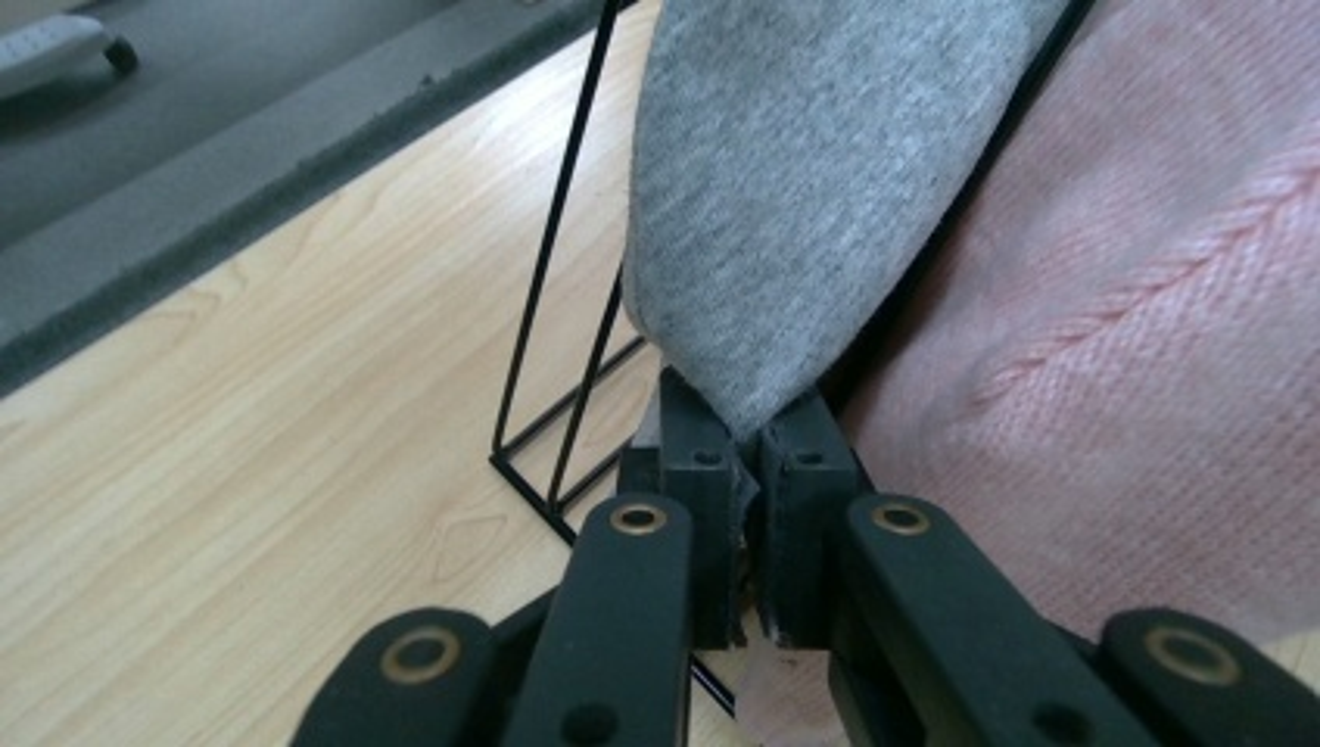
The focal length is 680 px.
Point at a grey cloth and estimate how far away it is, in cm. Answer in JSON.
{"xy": [823, 104], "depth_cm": 7.9}
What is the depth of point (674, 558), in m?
0.064
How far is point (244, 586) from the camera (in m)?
0.226
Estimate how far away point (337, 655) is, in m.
0.214
